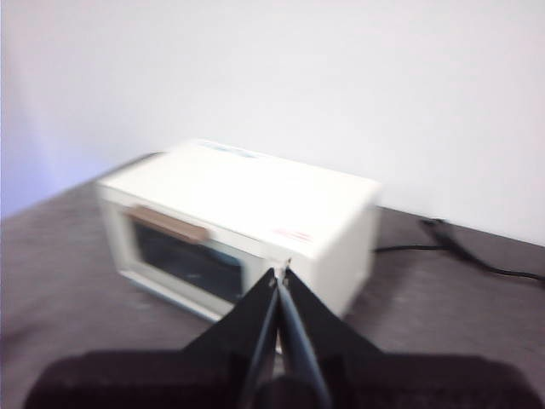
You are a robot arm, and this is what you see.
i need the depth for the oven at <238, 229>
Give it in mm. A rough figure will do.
Depth: 444 millimetres.

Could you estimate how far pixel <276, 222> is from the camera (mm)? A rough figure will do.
Close to 450 millimetres.

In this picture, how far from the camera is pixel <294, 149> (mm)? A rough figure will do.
It's 891 millimetres away.

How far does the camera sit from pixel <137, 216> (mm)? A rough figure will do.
495 millimetres or so.

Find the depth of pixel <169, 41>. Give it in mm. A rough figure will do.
Roughly 897 millimetres from the viewpoint.

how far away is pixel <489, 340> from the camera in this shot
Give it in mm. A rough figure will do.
Estimated at 553 millimetres.

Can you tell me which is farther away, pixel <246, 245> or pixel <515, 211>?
Pixel <515, 211> is deeper.

